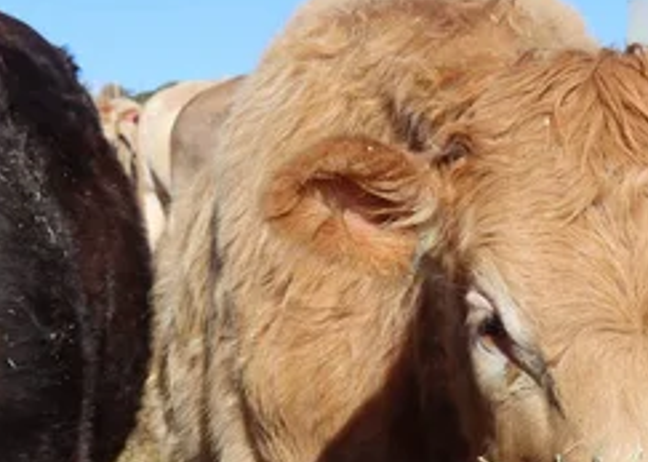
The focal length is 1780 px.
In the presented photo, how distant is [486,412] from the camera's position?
2.70 metres

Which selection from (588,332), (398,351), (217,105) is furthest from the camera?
(217,105)

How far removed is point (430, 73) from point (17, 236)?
118 centimetres

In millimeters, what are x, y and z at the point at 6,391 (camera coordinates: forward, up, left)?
(3772, -342, 682)

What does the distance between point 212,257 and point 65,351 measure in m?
0.39

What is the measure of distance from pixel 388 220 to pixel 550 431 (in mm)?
499

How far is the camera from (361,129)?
3.51 meters

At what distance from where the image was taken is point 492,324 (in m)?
2.64

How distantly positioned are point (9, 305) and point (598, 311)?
1.73 meters

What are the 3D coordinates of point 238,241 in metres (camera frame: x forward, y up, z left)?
(3.72, -0.02, 0.18)

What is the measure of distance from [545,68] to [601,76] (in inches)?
5.4

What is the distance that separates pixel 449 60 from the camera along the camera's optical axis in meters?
3.46

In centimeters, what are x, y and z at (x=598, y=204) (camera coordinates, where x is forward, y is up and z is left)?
(262, 4, -40)

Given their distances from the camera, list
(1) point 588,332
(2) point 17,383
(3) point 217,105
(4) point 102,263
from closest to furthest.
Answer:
1. (1) point 588,332
2. (2) point 17,383
3. (4) point 102,263
4. (3) point 217,105

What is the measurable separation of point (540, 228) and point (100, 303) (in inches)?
82.4

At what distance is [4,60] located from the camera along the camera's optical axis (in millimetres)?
4738

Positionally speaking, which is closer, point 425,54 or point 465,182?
point 465,182

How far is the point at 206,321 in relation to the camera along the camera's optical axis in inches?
158

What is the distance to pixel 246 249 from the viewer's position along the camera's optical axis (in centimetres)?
365

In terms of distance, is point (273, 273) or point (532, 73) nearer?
point (532, 73)

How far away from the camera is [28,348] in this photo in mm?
3858

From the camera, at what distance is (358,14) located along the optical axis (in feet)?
13.0

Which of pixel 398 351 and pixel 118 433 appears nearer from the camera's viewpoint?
pixel 398 351
